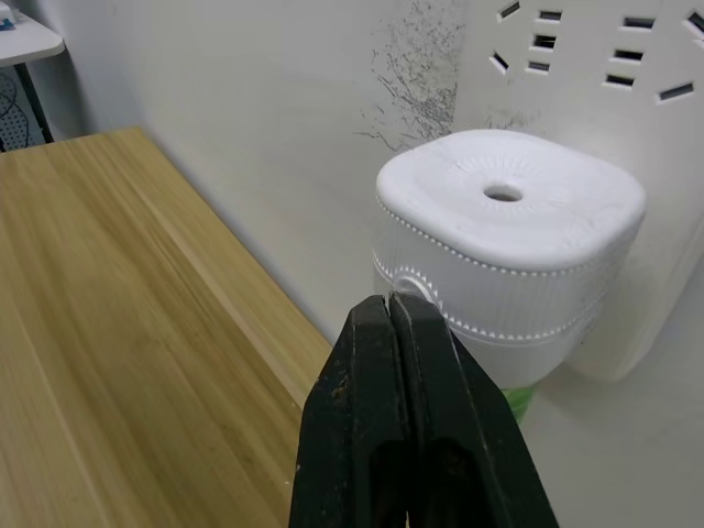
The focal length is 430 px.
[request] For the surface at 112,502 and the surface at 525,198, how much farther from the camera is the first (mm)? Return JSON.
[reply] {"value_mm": 193}
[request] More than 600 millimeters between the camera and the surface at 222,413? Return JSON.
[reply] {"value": false}
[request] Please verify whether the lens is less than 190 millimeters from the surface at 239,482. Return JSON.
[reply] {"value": false}
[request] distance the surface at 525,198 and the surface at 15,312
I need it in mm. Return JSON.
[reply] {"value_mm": 449}
